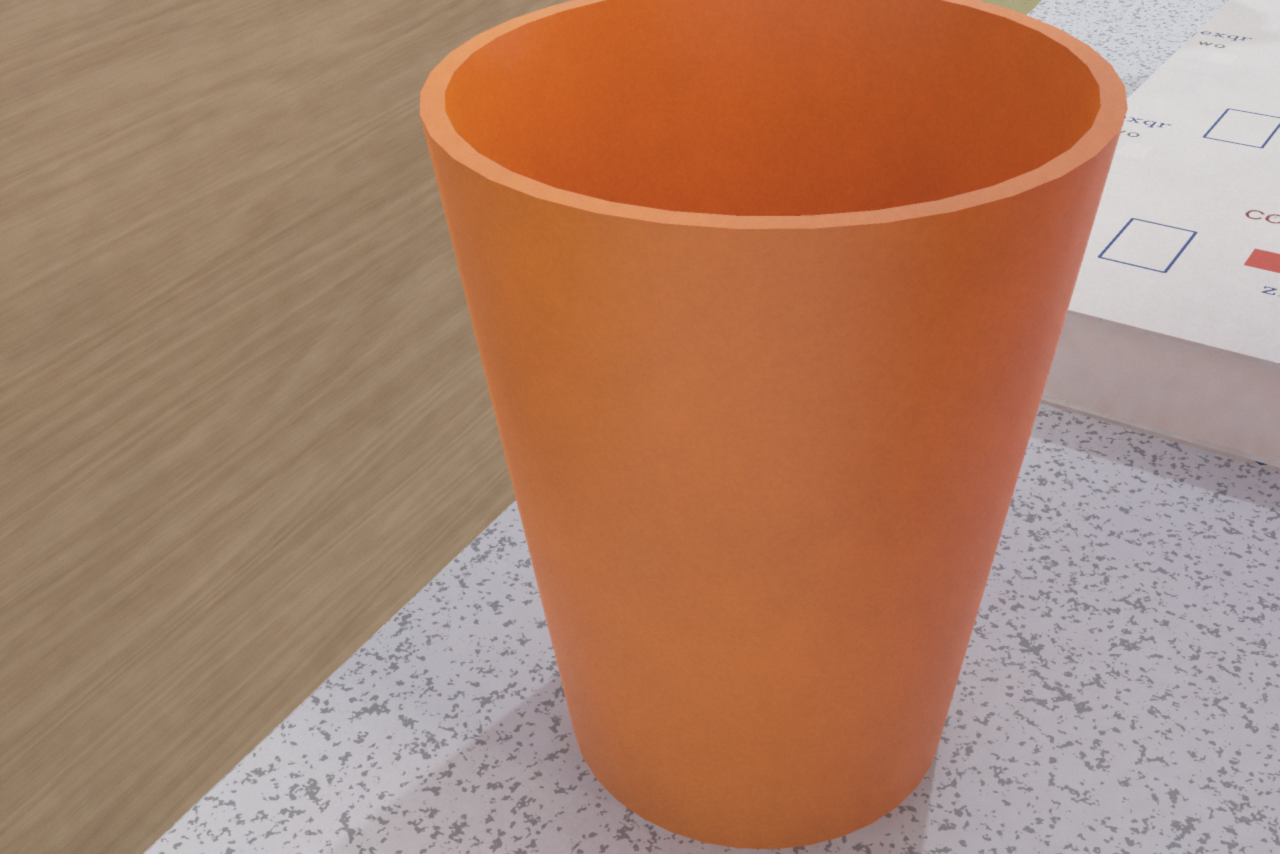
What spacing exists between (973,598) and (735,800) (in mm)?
44

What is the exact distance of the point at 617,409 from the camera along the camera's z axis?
0.539ft

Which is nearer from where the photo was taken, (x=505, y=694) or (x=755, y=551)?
(x=755, y=551)

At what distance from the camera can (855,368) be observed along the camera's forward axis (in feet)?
0.510

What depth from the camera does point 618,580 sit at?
184 millimetres

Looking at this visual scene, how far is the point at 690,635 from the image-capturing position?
0.184 meters

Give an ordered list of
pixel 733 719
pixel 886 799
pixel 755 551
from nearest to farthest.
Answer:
1. pixel 755 551
2. pixel 733 719
3. pixel 886 799

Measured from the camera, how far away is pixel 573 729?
0.759 ft

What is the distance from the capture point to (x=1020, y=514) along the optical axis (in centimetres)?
27.8

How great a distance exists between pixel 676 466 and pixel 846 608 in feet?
0.103

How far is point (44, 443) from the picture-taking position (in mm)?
466

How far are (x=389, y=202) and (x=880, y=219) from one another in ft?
1.543

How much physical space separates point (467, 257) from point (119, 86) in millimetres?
330

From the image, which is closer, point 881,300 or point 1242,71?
point 881,300

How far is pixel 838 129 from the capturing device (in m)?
0.219

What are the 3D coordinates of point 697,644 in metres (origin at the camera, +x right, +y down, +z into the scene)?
(0.007, 0.028, 0.185)

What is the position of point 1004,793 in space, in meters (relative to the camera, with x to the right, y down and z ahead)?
(0.055, 0.056, 0.220)
